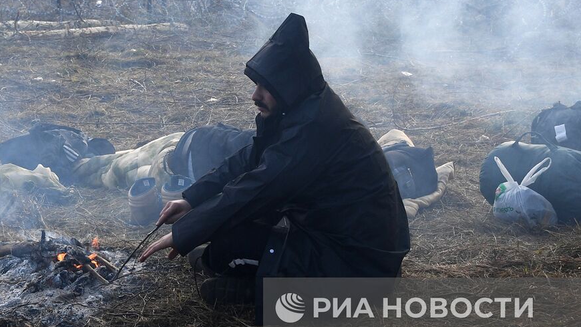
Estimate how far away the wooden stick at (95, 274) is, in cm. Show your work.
Edges: (84, 264), (108, 284)
Real size across the line of sight ~ 13.9 cm
Apparent size = sqrt((108 - 84)**2 + (284 - 264)**2) = 31 px
Focal length ~ 760 px
Depth = focal length * real size / apparent size = 760 * 13.9 / 31 = 340.8 cm
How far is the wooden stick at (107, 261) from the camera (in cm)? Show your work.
Edges: (91, 252), (119, 270)
Real size across the line of sight ~ 15.2 cm
Apparent size = sqrt((119 - 91)**2 + (270 - 252)**2) = 33 px
Depth = focal length * real size / apparent size = 760 * 15.2 / 33 = 350.1 cm
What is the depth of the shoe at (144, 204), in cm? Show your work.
Edges: (144, 177), (144, 226)
Real size across the line of sight ~ 28.1 cm
Apparent size = 226 - 177 = 49 px
Depth = focal length * real size / apparent size = 760 * 28.1 / 49 = 435.8 cm
